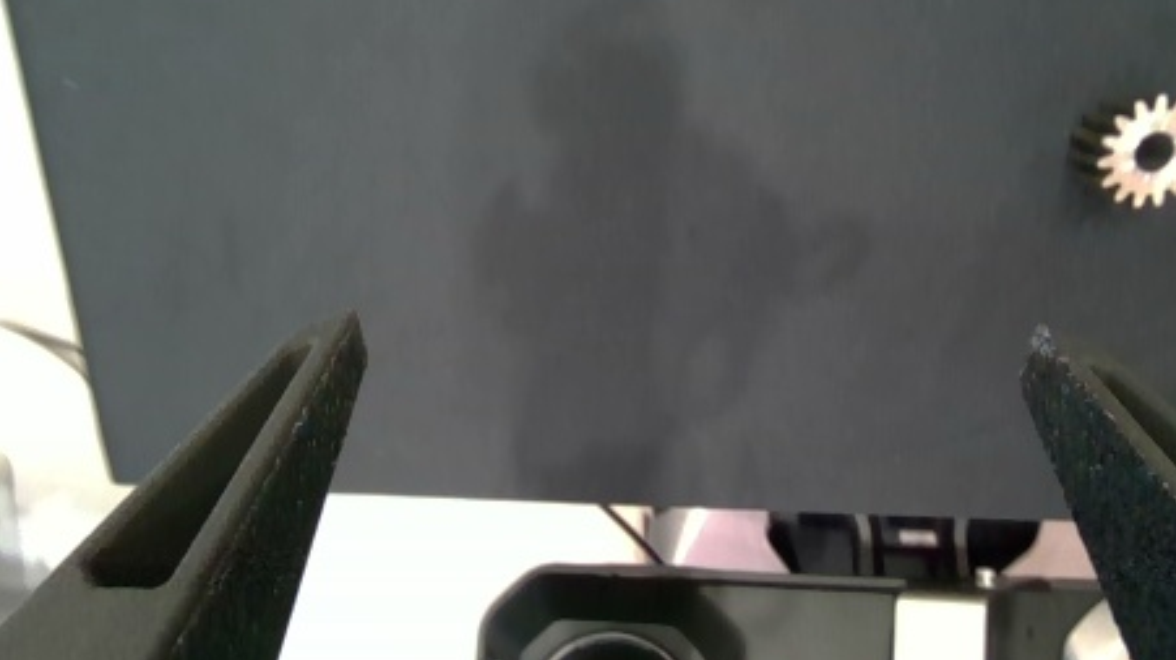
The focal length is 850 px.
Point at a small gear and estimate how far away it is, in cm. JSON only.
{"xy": [1140, 147], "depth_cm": 33.2}
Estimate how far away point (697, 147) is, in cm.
34.8
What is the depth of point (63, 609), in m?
0.073
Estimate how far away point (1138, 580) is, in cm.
9.7
